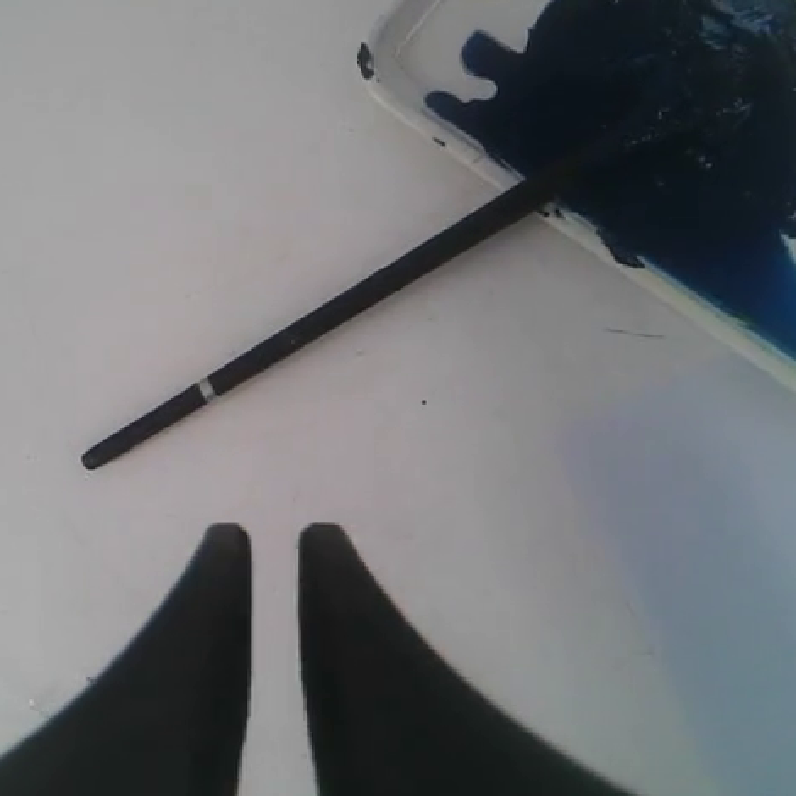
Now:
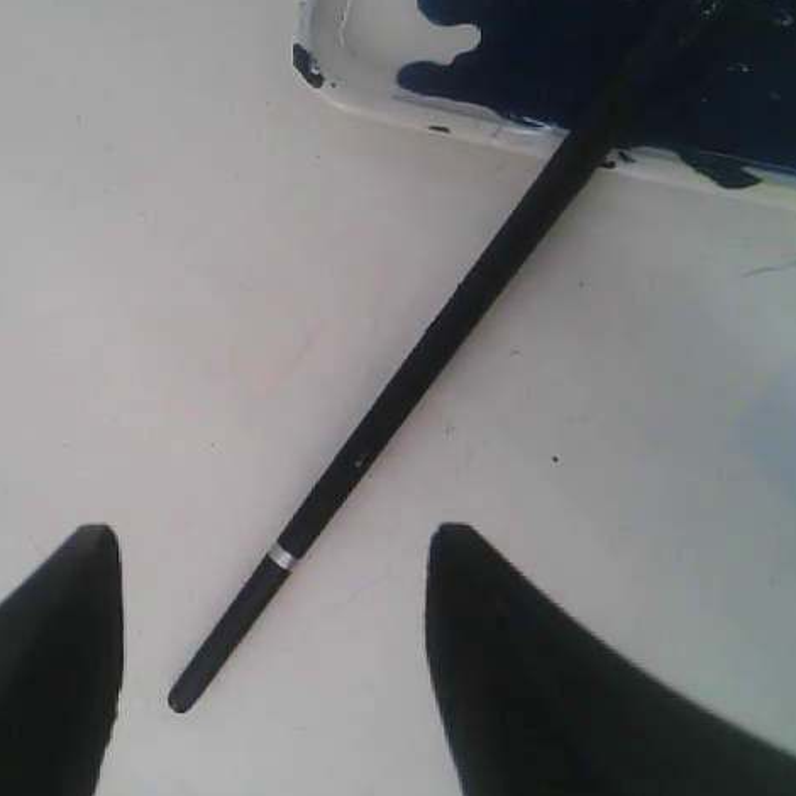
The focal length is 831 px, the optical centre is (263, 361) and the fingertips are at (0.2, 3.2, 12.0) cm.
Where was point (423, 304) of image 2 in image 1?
[374, 260]
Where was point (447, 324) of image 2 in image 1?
[382, 279]
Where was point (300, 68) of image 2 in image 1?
[360, 61]
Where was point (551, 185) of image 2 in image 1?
[495, 211]
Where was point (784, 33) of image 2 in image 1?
[702, 172]
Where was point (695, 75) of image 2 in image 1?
[628, 176]
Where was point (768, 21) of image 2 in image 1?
[694, 158]
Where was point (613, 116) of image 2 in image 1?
[559, 180]
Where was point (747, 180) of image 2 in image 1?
[635, 263]
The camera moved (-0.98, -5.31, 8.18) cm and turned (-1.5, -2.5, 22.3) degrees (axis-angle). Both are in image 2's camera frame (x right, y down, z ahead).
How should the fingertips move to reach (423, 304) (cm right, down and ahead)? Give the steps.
Match in image 1: (374, 260)
Lens distortion: small
Without the rotation = (374, 260) rotated by (1.5, 2.5, -22.3) degrees = (359, 196)
Parallax in y = 196 - 304 = -108 px
Pixels from centre = 196 - 361 = -165 px
Depth = (focal length * move down - pixels from centre * move ahead) / parallax = (831 * (-5.31) - (-165) * 8.18) / (-108) = (-4412.61 - (-1349.7)) / (-108) = -3062.91 / (-108) = 28.4 cm
Right of the camera = (x - centre x) * depth / focal length = (423 - 263) * 28.4 / 831 = 5.5 cm
Down from the camera = (y - centre y) * depth / focal length = (304 - 361) * 28.4 / 831 = -1.9 cm
Offset = (right, down, depth) - fingertips = (5.5, -1.9, 28.4) - (0.2, 3.2, 12.0) = (5.3, -5.1, 16.4) cm
Between the fingers? no
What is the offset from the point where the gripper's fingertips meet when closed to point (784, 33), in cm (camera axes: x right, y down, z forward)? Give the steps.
Match in image 1: (702, 172)
Lens distortion: small
Without the rotation = (702, 172) rotated by (1.5, 2.5, -22.3) degrees = (640, -20)
Parallax in x = 640 - 784 = -144 px
Pixels from centre = 640 - 263 = 377 px
Depth = (focal length * move right - pixels from centre * move ahead) / parallax = (831 * (-0.98) - 377 * 8.18) / (-144) = (-814.38 - 3083.86) / (-144) = -3898.24 / (-144) = 27.1 cm
Right of the camera ~ 16.8 cm
Down from the camera ~ -10.6 cm
Offset = (right, down, depth) - fingertips = (16.8, -10.6, 27.1) - (0.2, 3.2, 12.0) = (16.6, -13.8, 15.1) cm
Between the fingers? no
